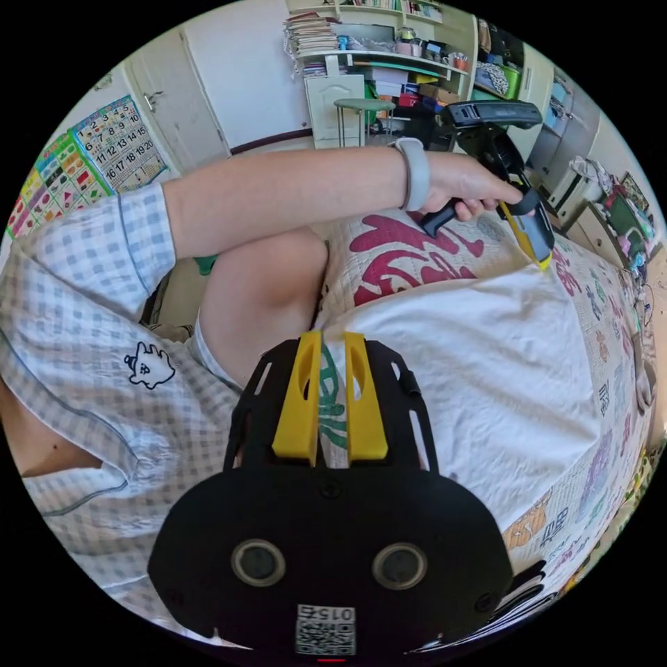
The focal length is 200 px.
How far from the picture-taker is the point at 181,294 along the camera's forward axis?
897 millimetres

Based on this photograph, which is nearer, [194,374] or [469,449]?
[469,449]

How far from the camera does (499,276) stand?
0.555ft

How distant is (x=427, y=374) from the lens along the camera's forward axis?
16.6cm

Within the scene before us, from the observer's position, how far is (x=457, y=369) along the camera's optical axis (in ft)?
0.533

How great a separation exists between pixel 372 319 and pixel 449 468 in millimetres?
161

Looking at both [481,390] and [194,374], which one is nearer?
[481,390]

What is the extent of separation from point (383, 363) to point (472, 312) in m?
0.150

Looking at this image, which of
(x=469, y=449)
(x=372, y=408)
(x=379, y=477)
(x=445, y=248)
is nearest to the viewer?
(x=379, y=477)

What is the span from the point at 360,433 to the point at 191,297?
3.812ft

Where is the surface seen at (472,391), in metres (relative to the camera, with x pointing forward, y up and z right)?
(0.156, -0.050, 0.132)

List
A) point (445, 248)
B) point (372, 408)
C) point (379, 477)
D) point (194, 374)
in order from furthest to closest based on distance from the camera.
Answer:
point (194, 374) > point (445, 248) > point (372, 408) > point (379, 477)

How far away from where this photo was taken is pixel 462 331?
0.170 m

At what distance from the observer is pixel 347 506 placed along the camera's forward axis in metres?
0.040

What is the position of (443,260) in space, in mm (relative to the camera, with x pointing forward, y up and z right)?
(186, 87, 121)

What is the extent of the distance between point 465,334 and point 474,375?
4.2 cm

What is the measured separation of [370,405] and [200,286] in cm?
115.6

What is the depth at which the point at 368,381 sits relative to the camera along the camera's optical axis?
3.31 inches

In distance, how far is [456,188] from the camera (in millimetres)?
134

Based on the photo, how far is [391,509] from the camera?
1.52 inches

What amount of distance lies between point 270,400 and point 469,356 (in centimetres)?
18.2

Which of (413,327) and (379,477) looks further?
(413,327)

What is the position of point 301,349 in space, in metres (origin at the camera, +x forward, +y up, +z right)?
(0.102, -0.005, -0.017)
